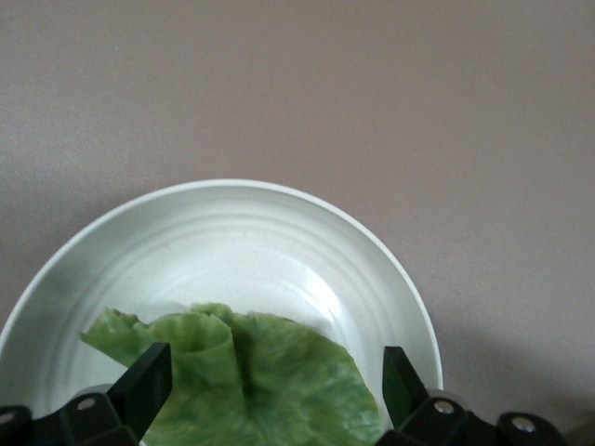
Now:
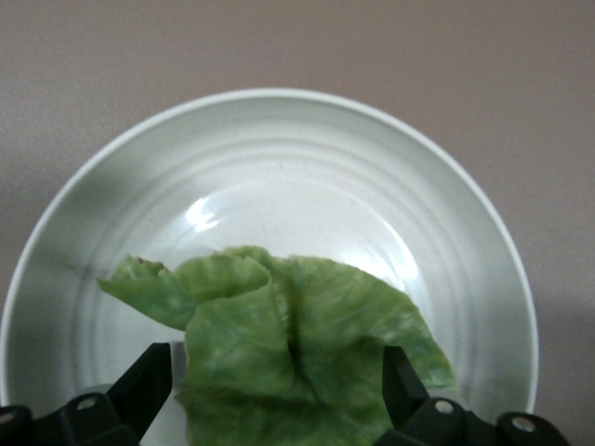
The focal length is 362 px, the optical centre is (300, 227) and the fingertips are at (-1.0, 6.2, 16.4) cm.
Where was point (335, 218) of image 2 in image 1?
[288, 281]
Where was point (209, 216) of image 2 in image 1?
[180, 275]
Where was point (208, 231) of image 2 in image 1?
[179, 288]
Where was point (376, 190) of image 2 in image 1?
[323, 259]
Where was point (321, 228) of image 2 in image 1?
[275, 289]
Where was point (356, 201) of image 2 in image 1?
[306, 267]
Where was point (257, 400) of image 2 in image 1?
[214, 439]
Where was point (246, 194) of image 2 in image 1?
[214, 258]
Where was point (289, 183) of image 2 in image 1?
[251, 250]
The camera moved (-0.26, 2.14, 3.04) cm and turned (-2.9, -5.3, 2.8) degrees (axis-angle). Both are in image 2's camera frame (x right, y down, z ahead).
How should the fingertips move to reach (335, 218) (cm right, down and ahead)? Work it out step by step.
Same point in image 1: (288, 281)
Lens distortion: small
Corrected for the turn = (288, 281) rotated by (2.9, 5.3, -2.8) degrees = (324, 262)
Disparity in y = 262 − 218 = 44 px
Pixels from centre = 262 − 227 = 35 px
Depth = (focal length × move down − pixels from centre × move ahead) ÷ disparity = (362 × 2.14 − 35 × 3.04) ÷ 44 = (774.68 − 106.4) ÷ 44 = 668.28 ÷ 44 = 15.2 cm
Right of the camera = (x − centre x) × depth ÷ focal length = (335 − 300) × 15.2 ÷ 362 = 1.5 cm
Down from the camera = (y − centre y) × depth ÷ focal length = (218 − 227) × 15.2 ÷ 362 = -0.4 cm
Offset = (right, down, depth) − fingertips = (1.5, -0.4, 15.2) − (-1.0, 6.2, 16.4) = (2.5, -6.6, -1.2) cm
Would closing now pinch that exact spot? no
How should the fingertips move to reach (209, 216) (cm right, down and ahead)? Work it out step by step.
Same point in image 1: (180, 275)
Lens distortion: small
Corrected for the turn = (180, 275) rotated by (2.9, 5.3, -2.8) degrees = (219, 260)
Disparity in y = 260 − 216 = 44 px
Pixels from centre = 260 − 227 = 33 px
Depth = (focal length × move down − pixels from centre × move ahead) ÷ disparity = (362 × 2.14 − 33 × 3.04) ÷ 44 = (774.68 − 100.32) ÷ 44 = 674.36 ÷ 44 = 15.3 cm
Right of the camera = (x − centre x) × depth ÷ focal length = (209 − 300) × 15.3 ÷ 362 = -3.8 cm
Down from the camera = (y − centre y) × depth ÷ focal length = (216 − 227) × 15.3 ÷ 362 = -0.5 cm
Offset = (right, down, depth) − fingertips = (-3.8, -0.5, 15.3) − (-1.0, 6.2, 16.4) = (-2.8, -6.7, -1.1) cm
Would closing now pinch that exact spot? no
